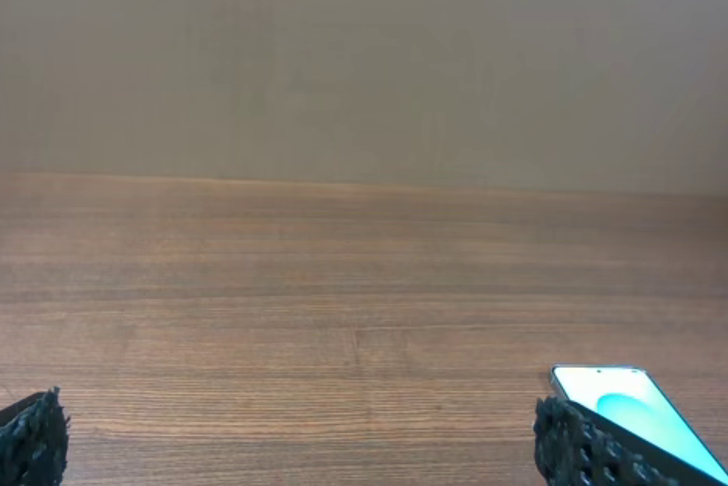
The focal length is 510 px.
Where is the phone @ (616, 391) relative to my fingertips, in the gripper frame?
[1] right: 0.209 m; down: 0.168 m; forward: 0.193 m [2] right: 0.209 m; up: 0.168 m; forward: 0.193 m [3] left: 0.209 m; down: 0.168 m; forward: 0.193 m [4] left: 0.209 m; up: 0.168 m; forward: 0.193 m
1
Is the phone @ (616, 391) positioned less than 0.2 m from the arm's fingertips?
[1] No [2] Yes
1
